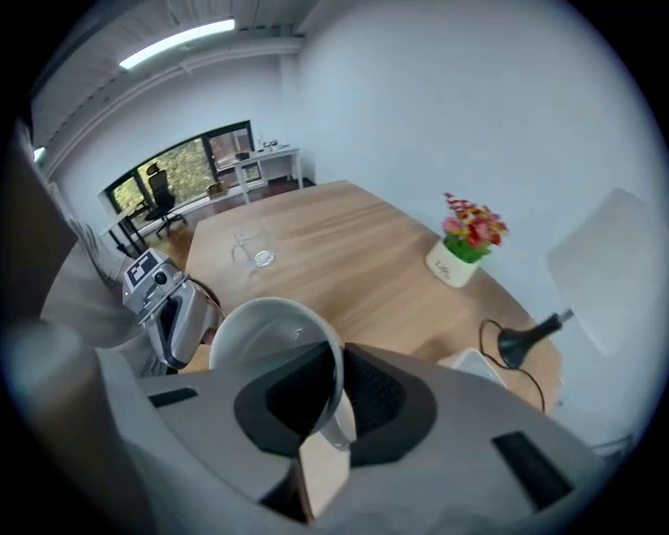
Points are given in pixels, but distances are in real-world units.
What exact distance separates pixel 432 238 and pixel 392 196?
0.870 metres

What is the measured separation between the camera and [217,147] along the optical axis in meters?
2.041

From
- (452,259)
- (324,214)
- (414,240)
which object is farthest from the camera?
(324,214)

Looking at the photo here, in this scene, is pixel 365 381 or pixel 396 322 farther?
pixel 396 322

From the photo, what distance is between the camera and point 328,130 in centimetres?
146.0

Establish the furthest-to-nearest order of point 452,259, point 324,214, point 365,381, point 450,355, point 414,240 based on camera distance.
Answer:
1. point 324,214
2. point 414,240
3. point 452,259
4. point 450,355
5. point 365,381

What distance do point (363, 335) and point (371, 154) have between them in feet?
4.574

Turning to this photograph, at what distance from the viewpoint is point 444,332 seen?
10.01 inches

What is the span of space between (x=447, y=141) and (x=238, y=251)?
3.602 feet

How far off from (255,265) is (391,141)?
3.950 feet

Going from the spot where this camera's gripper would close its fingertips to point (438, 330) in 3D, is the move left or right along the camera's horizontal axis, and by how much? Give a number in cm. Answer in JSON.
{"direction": "right", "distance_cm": 19.6}

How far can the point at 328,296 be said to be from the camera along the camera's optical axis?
31.4 cm

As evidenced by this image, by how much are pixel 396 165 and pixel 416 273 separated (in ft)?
3.316

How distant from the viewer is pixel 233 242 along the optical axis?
0.431 m

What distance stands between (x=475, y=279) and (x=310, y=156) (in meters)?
2.542

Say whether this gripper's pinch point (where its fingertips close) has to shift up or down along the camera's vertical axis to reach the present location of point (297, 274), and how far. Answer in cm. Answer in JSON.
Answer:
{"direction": "up", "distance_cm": 3.6}

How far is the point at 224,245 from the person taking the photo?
16.73 inches

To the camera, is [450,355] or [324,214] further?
[324,214]

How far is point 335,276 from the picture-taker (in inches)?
13.64

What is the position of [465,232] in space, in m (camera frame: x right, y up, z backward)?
(0.229, 0.062, -0.236)

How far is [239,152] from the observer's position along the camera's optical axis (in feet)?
7.529

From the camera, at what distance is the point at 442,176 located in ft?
2.434

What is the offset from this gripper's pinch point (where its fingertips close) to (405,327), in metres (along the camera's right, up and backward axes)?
(0.129, -0.059, -0.161)

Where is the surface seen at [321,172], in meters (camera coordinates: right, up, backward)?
(-0.246, 1.318, -2.003)

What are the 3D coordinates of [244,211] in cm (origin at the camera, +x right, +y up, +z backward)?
(-38.4, 22.4, -56.1)

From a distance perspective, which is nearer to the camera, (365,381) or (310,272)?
(365,381)

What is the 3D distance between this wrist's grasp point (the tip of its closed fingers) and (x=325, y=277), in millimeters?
242
